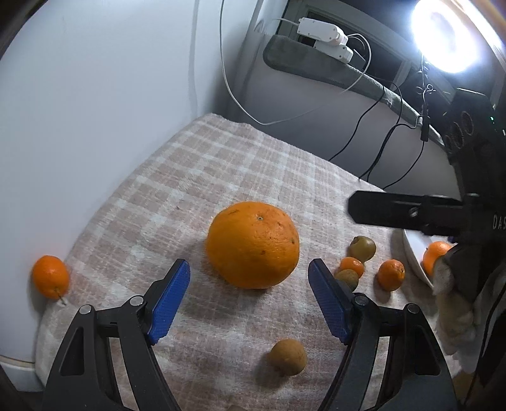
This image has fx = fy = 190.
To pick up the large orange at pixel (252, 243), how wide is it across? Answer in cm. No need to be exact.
Roughly 7cm
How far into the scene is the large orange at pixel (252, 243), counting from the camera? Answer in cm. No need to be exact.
Roughly 12cm
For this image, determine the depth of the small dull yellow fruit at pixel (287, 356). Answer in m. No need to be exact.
Roughly 0.10m
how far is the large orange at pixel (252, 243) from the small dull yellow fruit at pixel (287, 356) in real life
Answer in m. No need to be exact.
Roughly 0.08m
